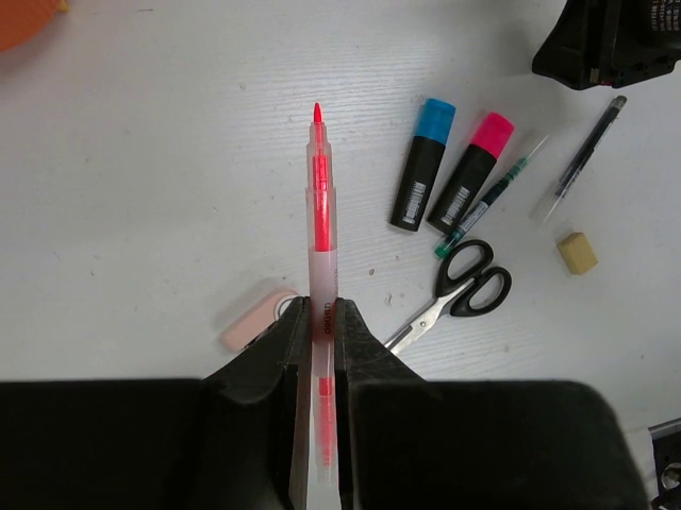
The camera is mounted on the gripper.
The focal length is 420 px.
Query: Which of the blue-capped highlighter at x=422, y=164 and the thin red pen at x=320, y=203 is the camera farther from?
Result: blue-capped highlighter
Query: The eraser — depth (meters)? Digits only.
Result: 0.367
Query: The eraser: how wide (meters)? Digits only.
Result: 0.026
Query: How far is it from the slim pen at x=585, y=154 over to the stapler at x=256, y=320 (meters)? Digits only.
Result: 0.316
